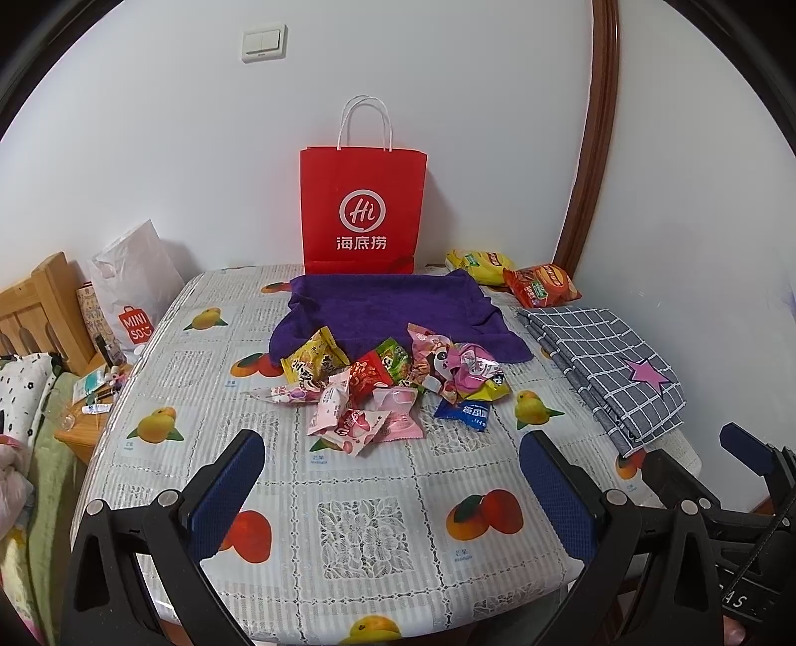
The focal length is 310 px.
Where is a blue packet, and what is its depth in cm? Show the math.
Position in the image: (464, 414)
Edge pixels: (437, 406), (488, 418)
Size in pixels = √((488 - 437)² + (418 - 406)²) = 52 px
Real size ≈ 6.3 cm
Depth = focal length × real size / size in pixels = 310 × 6.3 / 52 = 37.6 cm
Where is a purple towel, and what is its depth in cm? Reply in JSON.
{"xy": [398, 308], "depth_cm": 53.8}
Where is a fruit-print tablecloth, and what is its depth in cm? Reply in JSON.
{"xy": [368, 502], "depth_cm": 26.0}
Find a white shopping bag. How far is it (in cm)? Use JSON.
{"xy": [132, 293], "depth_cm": 46.2}
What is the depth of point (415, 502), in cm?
26.5
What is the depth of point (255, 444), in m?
0.098
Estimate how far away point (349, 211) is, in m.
0.514
